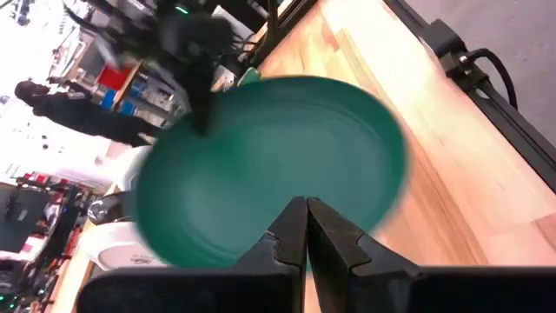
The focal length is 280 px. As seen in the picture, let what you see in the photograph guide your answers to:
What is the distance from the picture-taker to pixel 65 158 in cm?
430.1

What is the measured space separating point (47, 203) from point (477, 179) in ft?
10.99

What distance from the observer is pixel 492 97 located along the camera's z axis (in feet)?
0.90

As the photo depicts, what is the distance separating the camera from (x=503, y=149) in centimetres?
25.0

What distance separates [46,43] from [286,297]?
4.80 metres

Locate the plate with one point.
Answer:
(270, 174)

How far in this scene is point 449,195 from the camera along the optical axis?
0.27m

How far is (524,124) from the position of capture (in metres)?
0.25

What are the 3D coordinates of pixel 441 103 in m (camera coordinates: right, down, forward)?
(0.181, -0.063, 0.313)

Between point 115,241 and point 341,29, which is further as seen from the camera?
point 341,29

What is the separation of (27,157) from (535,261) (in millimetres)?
5432

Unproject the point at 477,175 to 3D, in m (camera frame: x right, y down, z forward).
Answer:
(0.182, 0.015, 0.258)

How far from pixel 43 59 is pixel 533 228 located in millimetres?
4795

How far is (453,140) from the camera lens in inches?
11.25

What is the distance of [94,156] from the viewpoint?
4.55m

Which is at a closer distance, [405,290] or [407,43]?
[405,290]

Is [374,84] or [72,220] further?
[72,220]

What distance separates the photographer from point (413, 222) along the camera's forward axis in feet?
0.93
